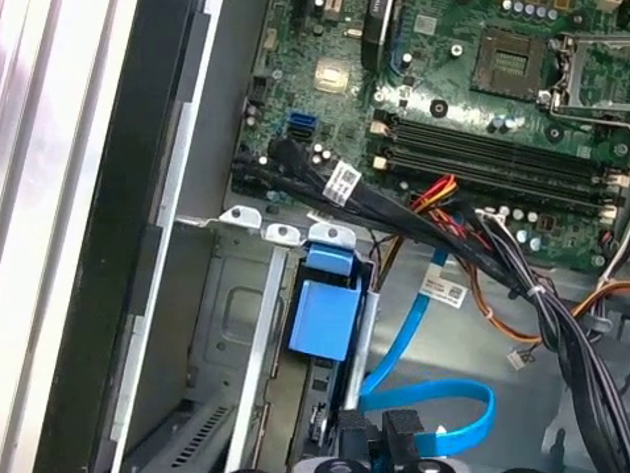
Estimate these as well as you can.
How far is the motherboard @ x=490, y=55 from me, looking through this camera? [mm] 325 millimeters
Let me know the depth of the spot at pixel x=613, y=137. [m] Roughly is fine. 0.32 meters
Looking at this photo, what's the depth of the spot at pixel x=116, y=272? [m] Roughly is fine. 0.18 meters
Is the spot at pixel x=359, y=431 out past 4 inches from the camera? Yes
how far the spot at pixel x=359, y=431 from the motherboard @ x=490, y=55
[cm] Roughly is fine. 27 centimeters
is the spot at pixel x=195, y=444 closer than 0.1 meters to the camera No
